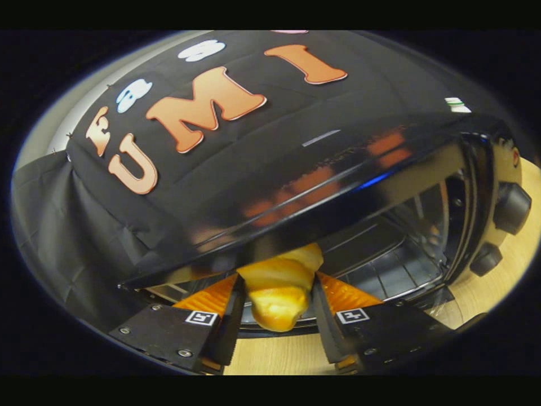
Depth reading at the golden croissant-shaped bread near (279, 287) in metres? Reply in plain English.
From where the picture was taken, the golden croissant-shaped bread near (279, 287) is about 0.104 metres away.
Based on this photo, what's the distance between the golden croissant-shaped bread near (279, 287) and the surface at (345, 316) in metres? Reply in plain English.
The distance separating the golden croissant-shaped bread near (279, 287) and the surface at (345, 316) is roughly 0.051 metres.
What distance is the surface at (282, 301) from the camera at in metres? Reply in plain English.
The photo places the surface at (282, 301) at a depth of 0.099 metres.
